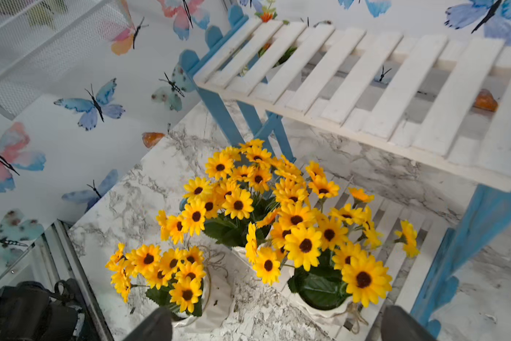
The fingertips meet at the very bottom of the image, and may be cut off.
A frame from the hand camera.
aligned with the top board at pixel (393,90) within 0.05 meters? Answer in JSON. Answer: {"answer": false}
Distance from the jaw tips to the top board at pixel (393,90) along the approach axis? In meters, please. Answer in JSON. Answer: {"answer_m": 0.117}
